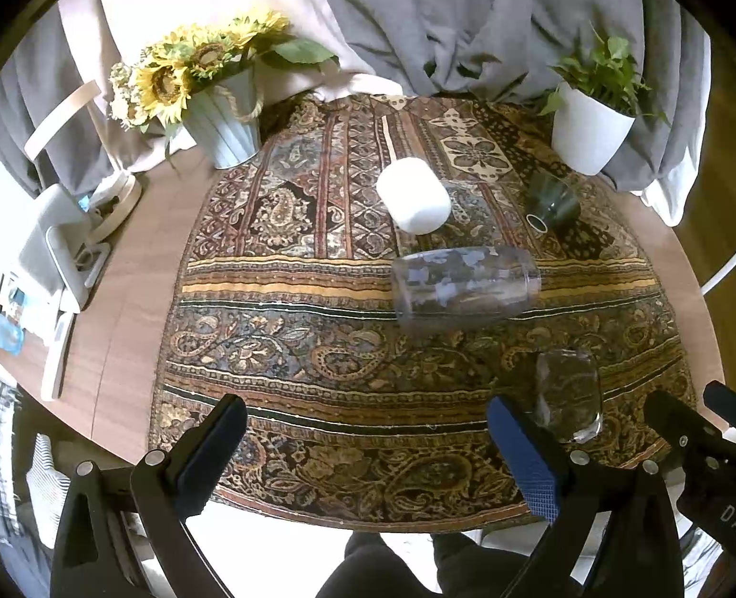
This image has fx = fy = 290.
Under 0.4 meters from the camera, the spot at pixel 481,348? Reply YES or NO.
YES

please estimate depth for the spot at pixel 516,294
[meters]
roughly 0.211 meters

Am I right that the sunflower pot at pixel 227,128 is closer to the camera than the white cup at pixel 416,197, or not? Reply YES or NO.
NO

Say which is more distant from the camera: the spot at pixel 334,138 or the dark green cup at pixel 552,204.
the spot at pixel 334,138

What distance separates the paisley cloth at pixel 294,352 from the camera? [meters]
roughly 0.250 meters

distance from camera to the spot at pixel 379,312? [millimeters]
roughly 268 millimeters

